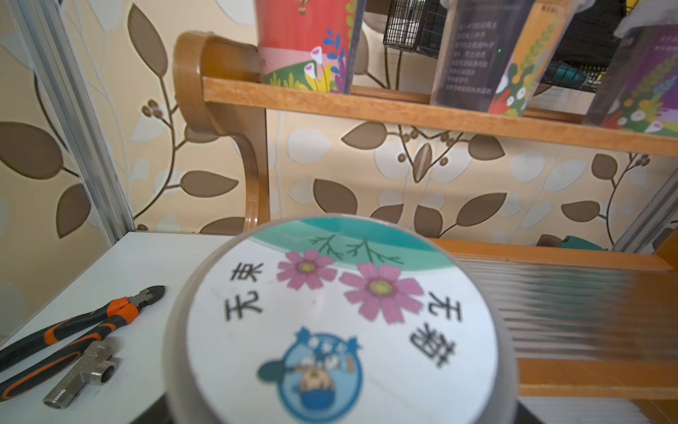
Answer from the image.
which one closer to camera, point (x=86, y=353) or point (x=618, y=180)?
Point (x=86, y=353).
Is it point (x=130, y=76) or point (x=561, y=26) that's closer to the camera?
Point (x=561, y=26).
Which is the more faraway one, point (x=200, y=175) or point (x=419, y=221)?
Point (x=419, y=221).
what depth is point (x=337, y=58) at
120mm.
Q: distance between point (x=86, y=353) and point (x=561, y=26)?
472mm.
